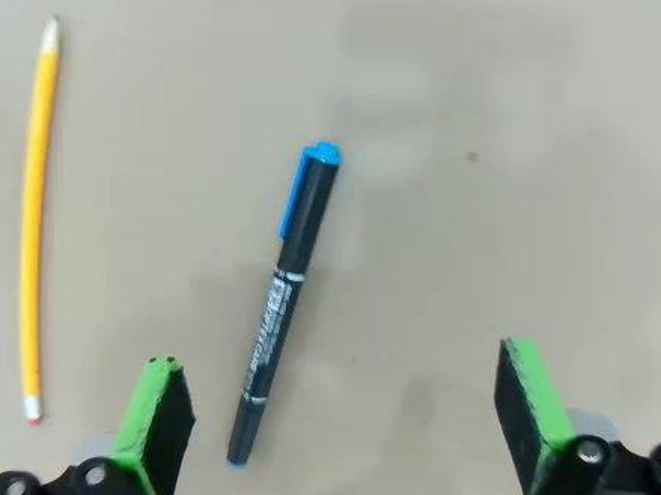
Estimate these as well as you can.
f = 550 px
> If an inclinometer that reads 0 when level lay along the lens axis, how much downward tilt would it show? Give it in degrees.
74 deg.
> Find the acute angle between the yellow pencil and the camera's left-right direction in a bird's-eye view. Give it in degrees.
79 deg.
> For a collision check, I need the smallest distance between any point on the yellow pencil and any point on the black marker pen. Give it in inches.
3.6 inches.
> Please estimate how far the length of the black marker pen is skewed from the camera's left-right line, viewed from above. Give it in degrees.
73 deg.
